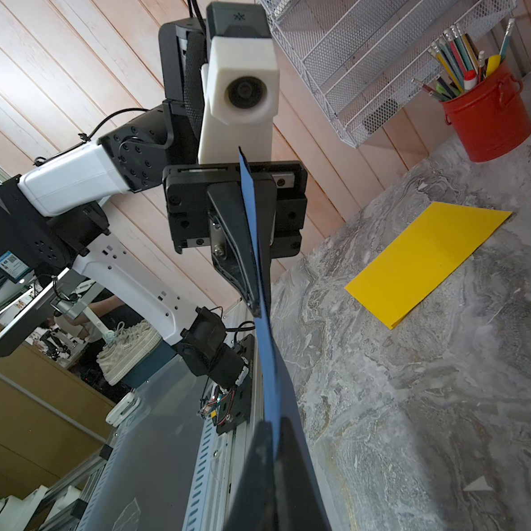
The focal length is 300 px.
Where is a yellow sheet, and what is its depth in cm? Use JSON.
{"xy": [443, 236], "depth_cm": 44.4}
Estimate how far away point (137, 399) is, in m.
0.886
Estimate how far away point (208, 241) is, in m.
0.224
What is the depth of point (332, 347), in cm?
45.7
